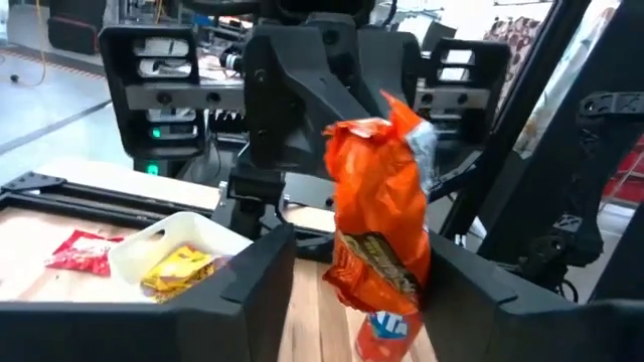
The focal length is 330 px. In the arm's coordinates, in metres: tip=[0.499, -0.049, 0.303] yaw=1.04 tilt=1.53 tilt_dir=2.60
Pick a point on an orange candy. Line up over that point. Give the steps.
Orange candy: pixel (380, 217)
Going straight down, the gripper lands: below the image
Gap right in the image: about -0.004 m
Gap up in the image: about -0.031 m (measured parallel to the ground, though from here the point appears above the landing spot)
Image right, in the arm's axes = (cos(yaw), sin(yaw)) = (cos(1.04), sin(1.04)) = (0.506, 0.862)
Image up, in the arm's axes = (-sin(yaw), cos(yaw)) = (-0.862, 0.506)
Move = gap right * image right + gap up * image up = -0.004 * (0.506, 0.862) + (-0.031) * (-0.862, 0.506) = (0.025, -0.019) m
Goal = tip + move = (0.499, -0.049) + (0.025, -0.019) = (0.524, -0.068) m
Length of the move = sqrt(0.025^2 + (-0.019)^2) = 0.031 m
Already lined up (within 0.02 m)? 0.031 >= 0.02, so no
